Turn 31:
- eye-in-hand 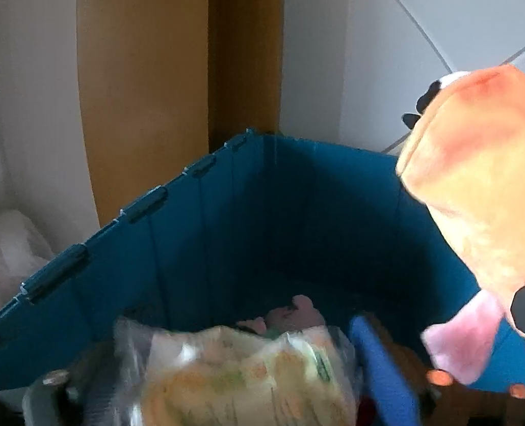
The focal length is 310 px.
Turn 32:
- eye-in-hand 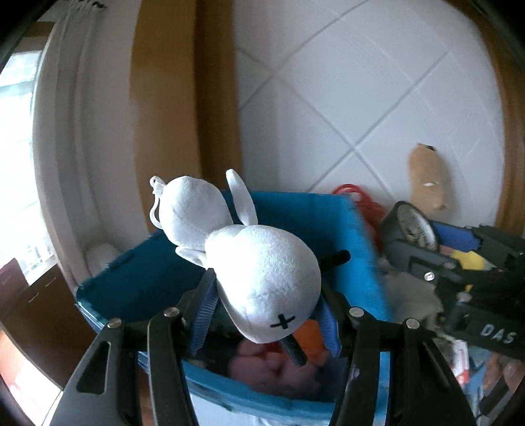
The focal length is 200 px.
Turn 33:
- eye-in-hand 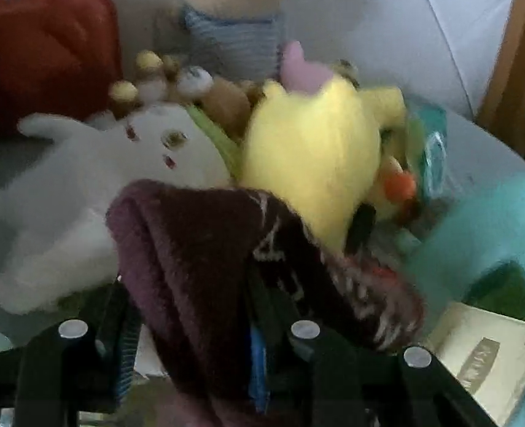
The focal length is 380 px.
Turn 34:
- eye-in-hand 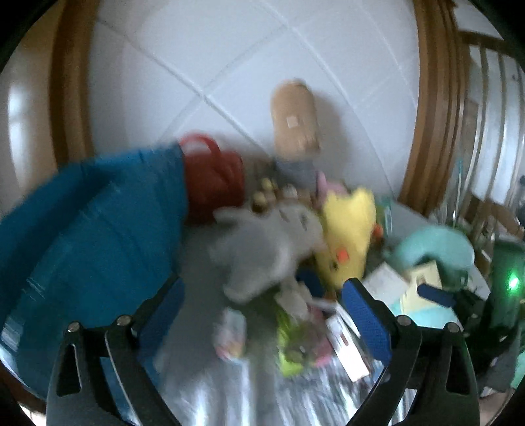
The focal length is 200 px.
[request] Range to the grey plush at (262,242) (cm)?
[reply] 37.7 centimeters
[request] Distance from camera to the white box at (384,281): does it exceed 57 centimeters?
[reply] no
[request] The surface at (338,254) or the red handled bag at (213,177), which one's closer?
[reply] the surface at (338,254)
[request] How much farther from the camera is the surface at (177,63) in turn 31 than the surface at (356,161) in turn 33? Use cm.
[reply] 20.4 centimeters
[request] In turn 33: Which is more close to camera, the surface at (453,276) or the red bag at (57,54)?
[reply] the surface at (453,276)
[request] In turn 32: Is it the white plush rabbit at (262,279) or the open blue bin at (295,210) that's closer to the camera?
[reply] the white plush rabbit
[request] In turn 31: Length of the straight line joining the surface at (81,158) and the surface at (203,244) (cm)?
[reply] 64.5 centimeters
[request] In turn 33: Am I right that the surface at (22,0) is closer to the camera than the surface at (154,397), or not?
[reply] no
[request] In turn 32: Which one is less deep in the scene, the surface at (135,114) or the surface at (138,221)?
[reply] the surface at (135,114)
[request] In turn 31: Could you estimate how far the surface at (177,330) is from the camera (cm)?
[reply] 34.9 centimeters
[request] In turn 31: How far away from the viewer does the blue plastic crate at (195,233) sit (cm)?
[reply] 37.4 centimeters
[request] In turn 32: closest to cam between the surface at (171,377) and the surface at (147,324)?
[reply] the surface at (171,377)
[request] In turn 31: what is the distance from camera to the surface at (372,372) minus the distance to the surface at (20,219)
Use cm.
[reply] -71.1 centimeters
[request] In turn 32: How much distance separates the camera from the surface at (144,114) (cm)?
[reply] 57.1 centimeters
